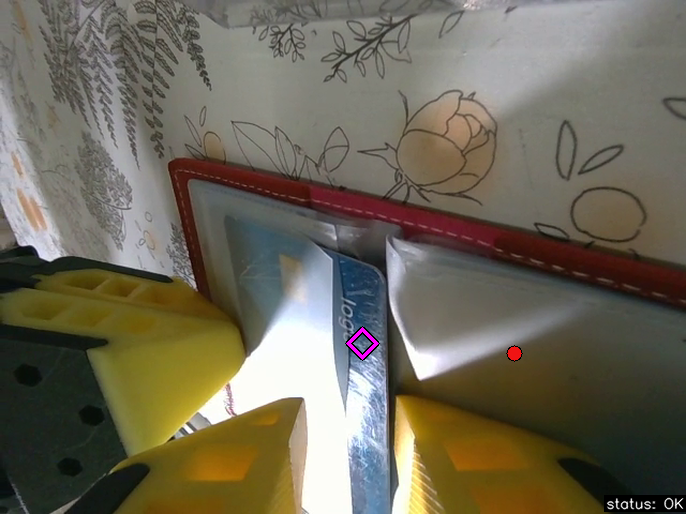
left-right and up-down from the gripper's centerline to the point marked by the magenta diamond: 0.1 inches to the right, then 0.5 inches up
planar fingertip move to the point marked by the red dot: 1.1 inches to the right, then 1.0 inches up
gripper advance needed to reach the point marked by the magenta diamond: 0.4 inches
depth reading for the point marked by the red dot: 2.8 inches
